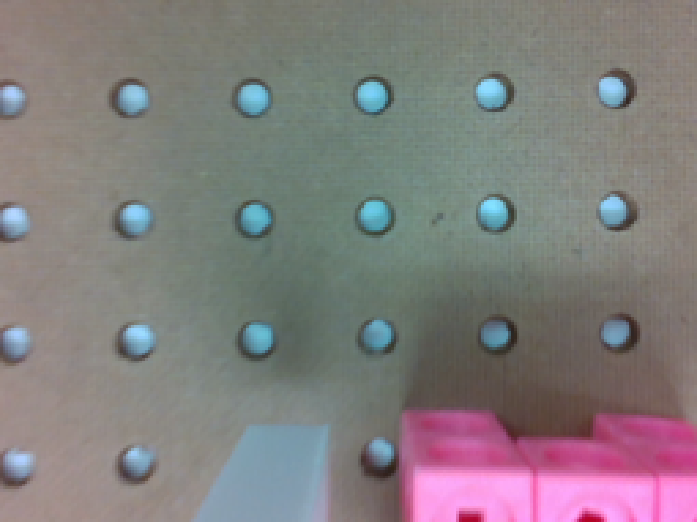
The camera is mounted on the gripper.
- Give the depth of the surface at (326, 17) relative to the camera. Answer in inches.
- Roughly 6.8 inches.
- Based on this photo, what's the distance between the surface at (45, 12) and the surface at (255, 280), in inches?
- approx 2.8 inches
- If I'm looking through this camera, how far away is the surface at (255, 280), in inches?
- Around 6.9 inches.
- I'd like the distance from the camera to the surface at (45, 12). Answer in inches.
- Close to 6.9 inches.
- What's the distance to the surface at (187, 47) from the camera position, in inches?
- It's about 6.9 inches away.
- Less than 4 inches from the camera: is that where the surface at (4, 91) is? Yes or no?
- no
